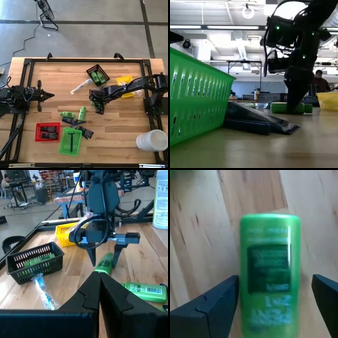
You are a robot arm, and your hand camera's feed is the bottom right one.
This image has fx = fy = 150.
To center the bottle at column 269, row 272 on the tool axis, the gripper moves 0.7 centimeters to the left and 1.5 centimeters up.
